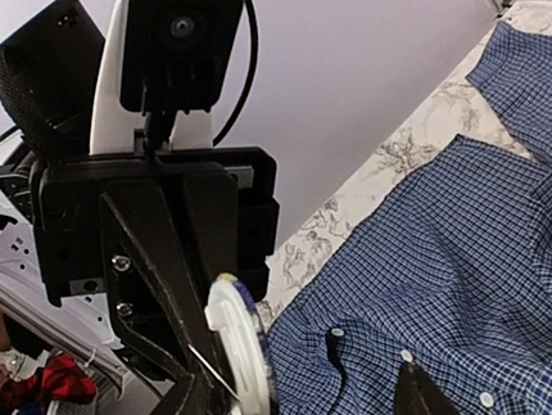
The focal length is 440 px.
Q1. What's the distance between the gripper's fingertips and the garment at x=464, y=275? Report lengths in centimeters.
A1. 32.8

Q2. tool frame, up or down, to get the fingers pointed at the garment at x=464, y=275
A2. down

